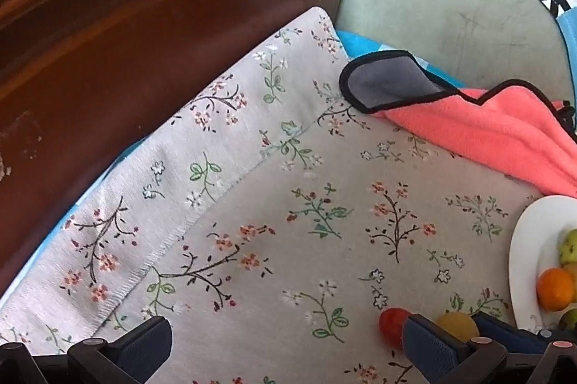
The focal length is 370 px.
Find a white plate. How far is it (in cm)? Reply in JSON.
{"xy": [542, 228], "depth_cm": 24.4}
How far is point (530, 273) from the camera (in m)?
0.221
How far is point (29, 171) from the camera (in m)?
0.152
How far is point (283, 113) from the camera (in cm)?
26.2
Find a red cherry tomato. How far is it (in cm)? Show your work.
Location: (391, 318)
Opposite edges: (387, 342), (397, 307)
Apparent span = √((397 − 387)² + (342 − 307)²) = 36 px
Physical span ≈ 2.0 cm
Distance = focal length × physical span ÷ apparent span = 370 × 2.0 ÷ 36 = 20.6 cm
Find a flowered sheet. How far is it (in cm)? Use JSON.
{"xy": [277, 214], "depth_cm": 23.1}
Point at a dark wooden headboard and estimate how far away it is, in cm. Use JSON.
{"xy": [63, 38], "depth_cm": 12.6}
